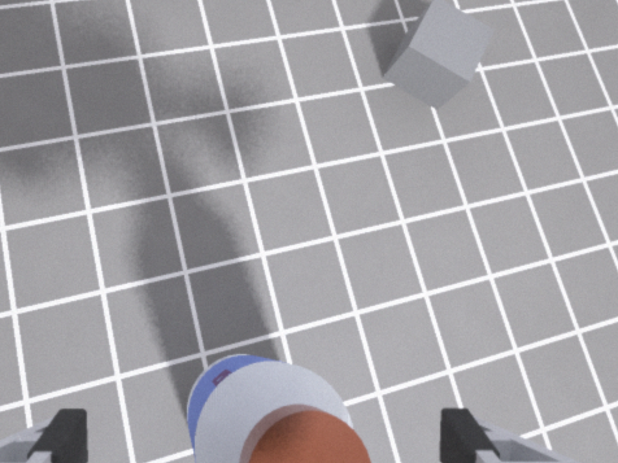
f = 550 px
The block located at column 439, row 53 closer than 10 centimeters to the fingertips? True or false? false
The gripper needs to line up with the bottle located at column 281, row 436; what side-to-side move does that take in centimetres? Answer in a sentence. It's 0.4 centimeters right.
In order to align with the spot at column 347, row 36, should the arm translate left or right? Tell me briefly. My answer: right.
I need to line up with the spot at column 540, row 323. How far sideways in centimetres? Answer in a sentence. That's 14.3 centimeters right.
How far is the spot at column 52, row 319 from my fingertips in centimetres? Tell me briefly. 14.9 centimeters away.
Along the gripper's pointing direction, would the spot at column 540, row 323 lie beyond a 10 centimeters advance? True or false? true
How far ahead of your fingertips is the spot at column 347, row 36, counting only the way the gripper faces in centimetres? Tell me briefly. Estimated 19.4 centimeters.
